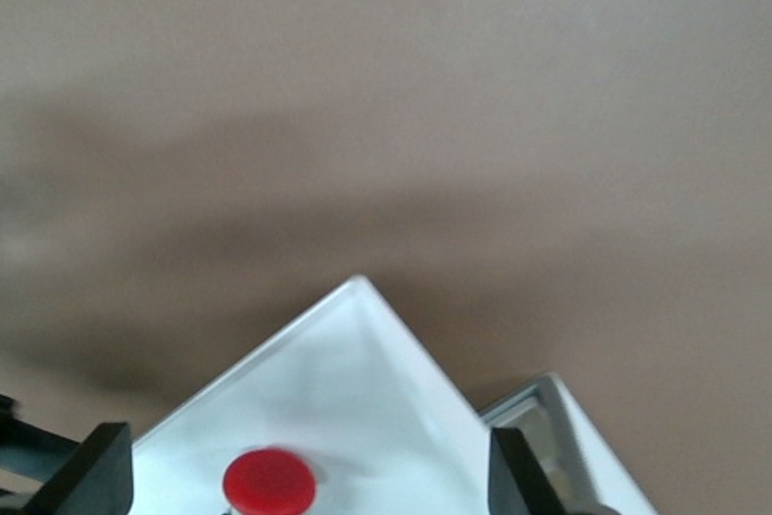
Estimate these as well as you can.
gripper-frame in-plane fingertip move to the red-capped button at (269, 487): Left 2.4 centimeters, down 5.9 centimeters
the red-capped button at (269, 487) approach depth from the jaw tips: 8.1 centimeters
